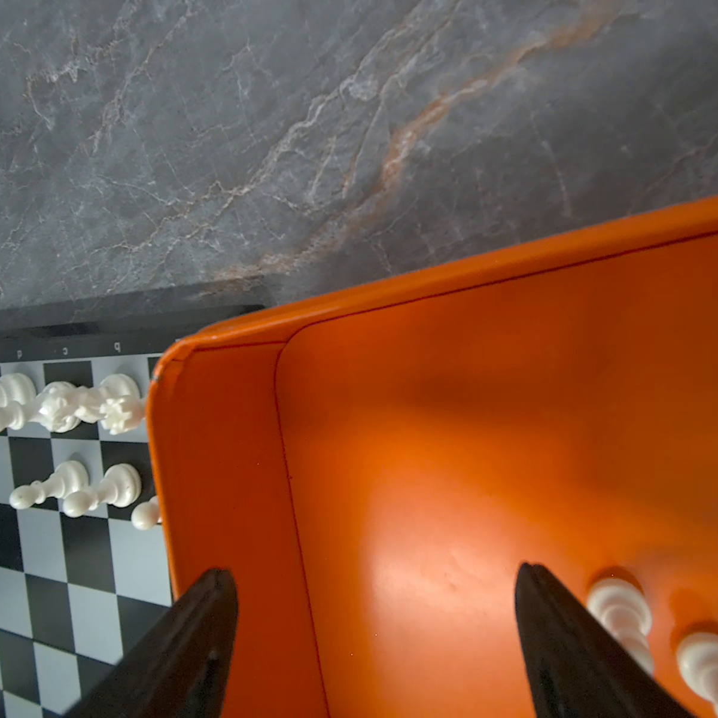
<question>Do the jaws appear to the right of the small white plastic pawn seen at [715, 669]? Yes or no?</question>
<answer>No.</answer>
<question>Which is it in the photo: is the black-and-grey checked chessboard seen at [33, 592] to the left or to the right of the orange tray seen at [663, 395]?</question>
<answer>Left.</answer>
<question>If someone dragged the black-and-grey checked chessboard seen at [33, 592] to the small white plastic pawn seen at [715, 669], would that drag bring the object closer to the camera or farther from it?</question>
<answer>Closer.</answer>
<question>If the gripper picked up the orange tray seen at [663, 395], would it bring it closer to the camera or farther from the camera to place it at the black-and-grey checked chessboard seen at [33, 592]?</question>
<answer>Farther.</answer>
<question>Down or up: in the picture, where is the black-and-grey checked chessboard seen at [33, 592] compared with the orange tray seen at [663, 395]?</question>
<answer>Down.</answer>
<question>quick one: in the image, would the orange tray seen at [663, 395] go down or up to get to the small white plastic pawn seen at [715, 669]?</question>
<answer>Down.</answer>
